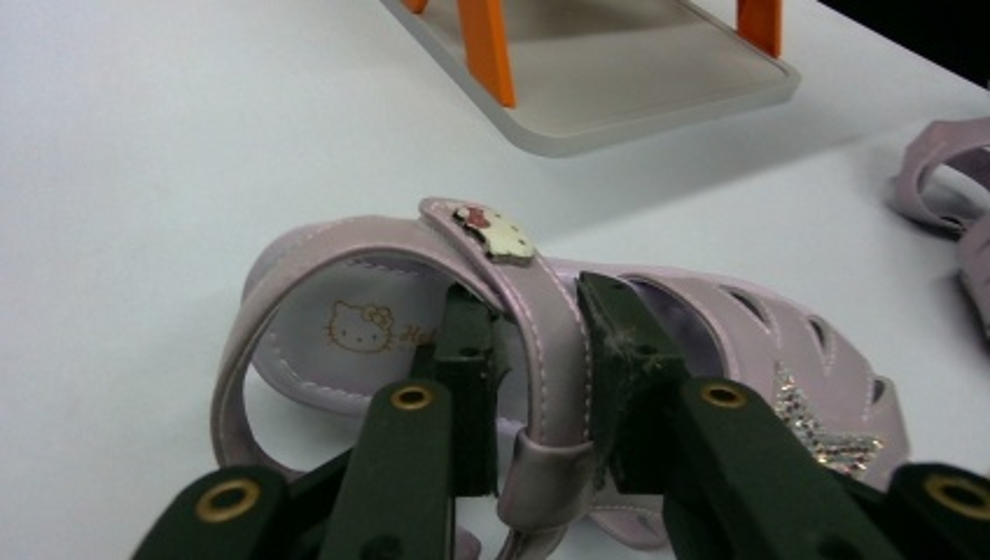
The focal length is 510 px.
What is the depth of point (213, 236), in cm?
19.1
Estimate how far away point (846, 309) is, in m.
0.227
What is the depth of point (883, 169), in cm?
31.5
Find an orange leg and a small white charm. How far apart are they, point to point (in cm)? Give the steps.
Orange leg: at (755, 33), depth ≈ 37.1 cm
Small white charm: at (500, 248), depth ≈ 9.5 cm
Gap across the image ≈ 26.0 cm
Depth gap = 37.1 − 9.5 = 27.6 cm
Distance = √(gap across the image² + depth gap²) = √(26.0² + 27.6²) = 37.9 cm
